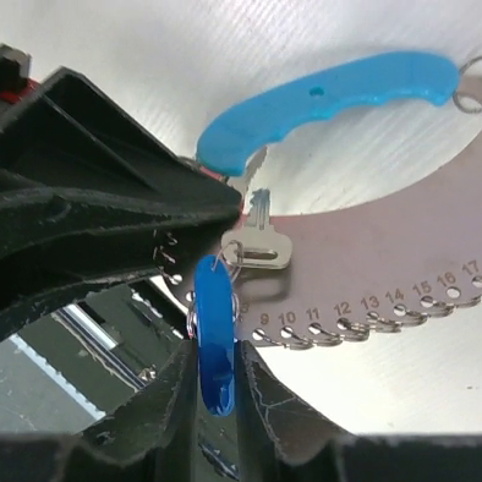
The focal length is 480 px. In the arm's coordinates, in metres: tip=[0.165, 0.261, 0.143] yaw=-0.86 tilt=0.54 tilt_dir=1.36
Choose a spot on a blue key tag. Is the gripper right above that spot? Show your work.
Blue key tag: pixel (213, 299)
Spot straight below the gripper: (235, 321)
Offset right in the picture ≈ -0.001 m
Offset up in the picture ≈ 0.019 m
Picture right, in the arm's axes = (cos(yaw), sin(yaw)) = (cos(-0.86), sin(-0.86)) = (0.652, -0.758)
Picture up, in the arm's axes = (-sin(yaw), cos(yaw)) = (0.758, 0.652)
Move = offset right × picture right + offset up × picture up = -0.001 × (0.652, -0.758) + 0.019 × (0.758, 0.652) = (0.014, 0.013) m
Goal = tip + move = (0.165, 0.261) + (0.014, 0.013) = (0.179, 0.274) m
Distance to move = √(0.014² + 0.013²) = 0.019 m
Lined up (within 0.02 m)? 0.019 < 0.02, so yes
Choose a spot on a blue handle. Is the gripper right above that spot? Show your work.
Blue handle: pixel (382, 78)
Spot straight below the gripper: (235, 321)
Offset right in the picture ≈ 0.033 m
Offset up in the picture ≈ 0.075 m
Picture right, in the arm's axes = (cos(yaw), sin(yaw)) = (cos(-0.86), sin(-0.86)) = (0.652, -0.758)
Picture up, in the arm's axes = (-sin(yaw), cos(yaw)) = (0.758, 0.652)
Move = offset right × picture right + offset up × picture up = 0.033 × (0.652, -0.758) + 0.075 × (0.758, 0.652) = (0.078, 0.024) m
Goal = tip + move = (0.165, 0.261) + (0.078, 0.024) = (0.243, 0.285) m
Distance to move = √(0.078² + 0.024²) = 0.082 m
Lined up (within 0.02 m)? 0.082 ≥ 0.02, so no
